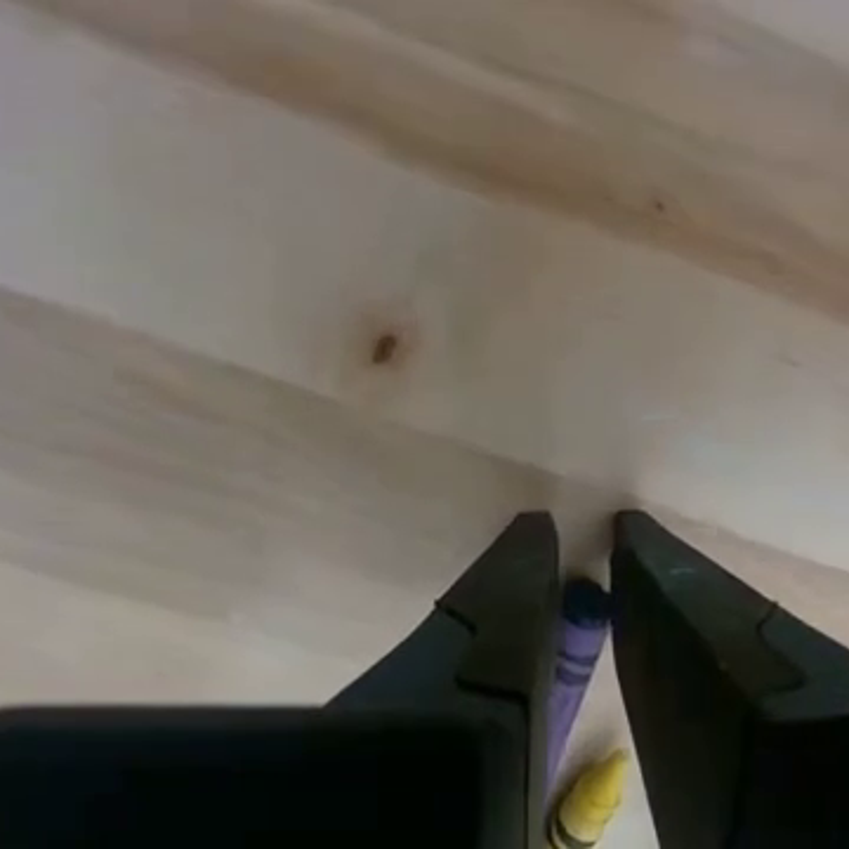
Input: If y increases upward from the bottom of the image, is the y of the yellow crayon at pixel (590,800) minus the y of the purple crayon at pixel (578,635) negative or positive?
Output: negative
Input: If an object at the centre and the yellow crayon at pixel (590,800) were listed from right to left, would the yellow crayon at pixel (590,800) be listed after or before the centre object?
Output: before
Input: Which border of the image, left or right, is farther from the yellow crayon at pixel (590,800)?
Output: left
